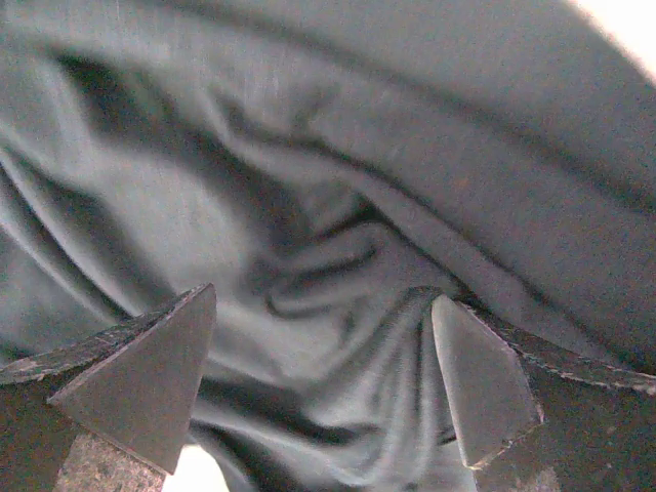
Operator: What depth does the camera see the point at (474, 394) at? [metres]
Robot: around 0.103 metres
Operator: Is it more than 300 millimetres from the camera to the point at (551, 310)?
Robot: no
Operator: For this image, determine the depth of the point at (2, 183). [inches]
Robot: around 6.8 inches
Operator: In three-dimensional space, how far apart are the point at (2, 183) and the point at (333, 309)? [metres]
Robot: around 0.155 metres
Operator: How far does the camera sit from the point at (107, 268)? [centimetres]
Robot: around 17.5 centimetres
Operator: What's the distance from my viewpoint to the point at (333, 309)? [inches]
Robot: around 5.9 inches
